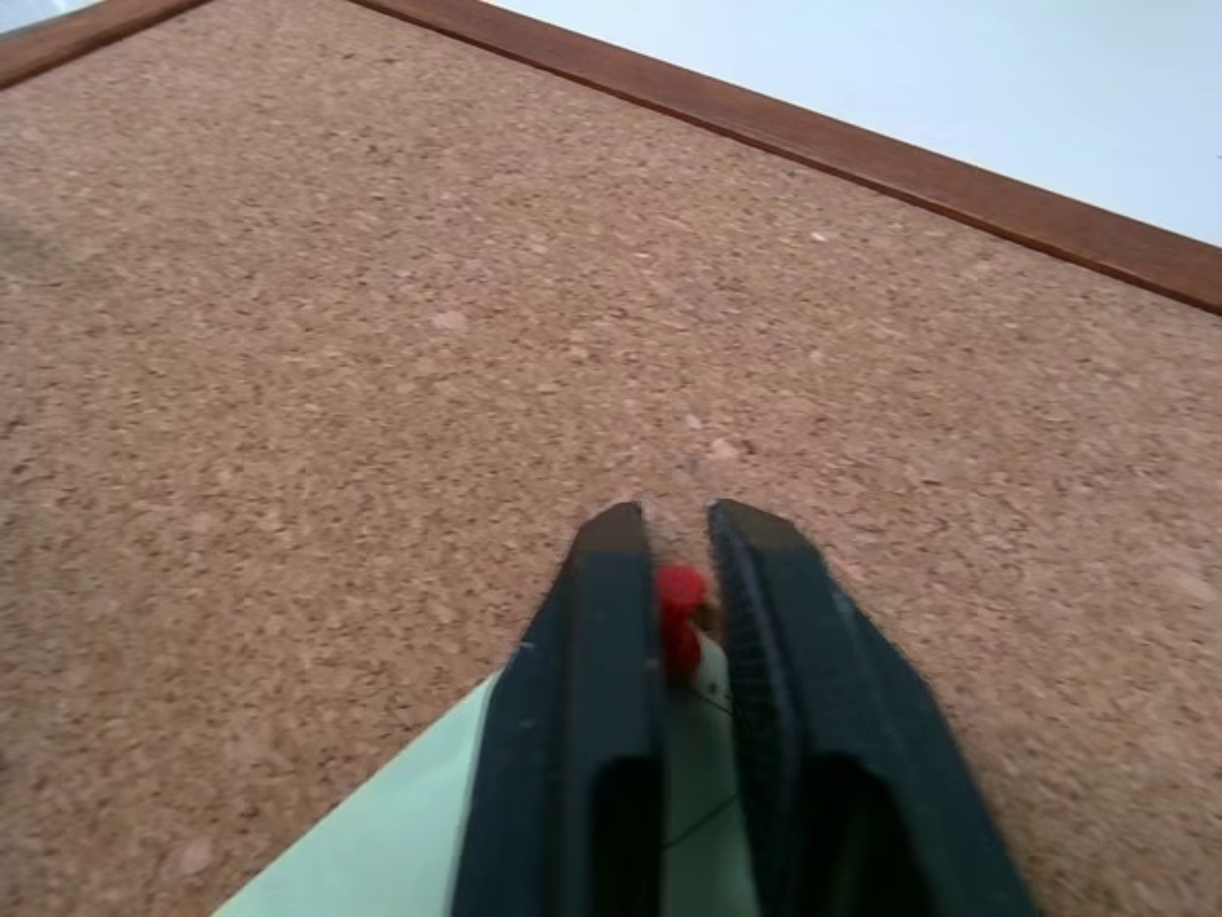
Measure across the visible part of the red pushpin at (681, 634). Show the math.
True size ≈ 1.4 cm
Endpoints: (681, 564), (681, 679)
Apparent size = 679 − 564 = 115 px
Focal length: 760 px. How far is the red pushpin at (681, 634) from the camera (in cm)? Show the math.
Distance = focal length × true size ÷ apparent size = 760 × 1.4 ÷ 115 = 9.3 cm
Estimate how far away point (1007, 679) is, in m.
0.095
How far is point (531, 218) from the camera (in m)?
0.150
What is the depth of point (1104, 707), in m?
0.093
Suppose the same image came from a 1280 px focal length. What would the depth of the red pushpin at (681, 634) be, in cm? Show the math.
Distance = focal length × true size ÷ apparent size = 1280 × 1.4 ÷ 115 = 15.6 cm
